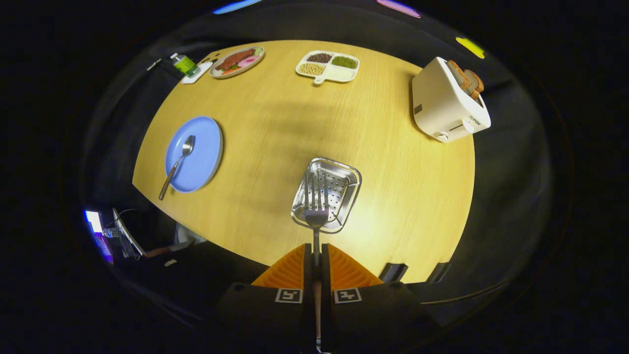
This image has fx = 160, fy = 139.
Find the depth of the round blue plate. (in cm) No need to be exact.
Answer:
31
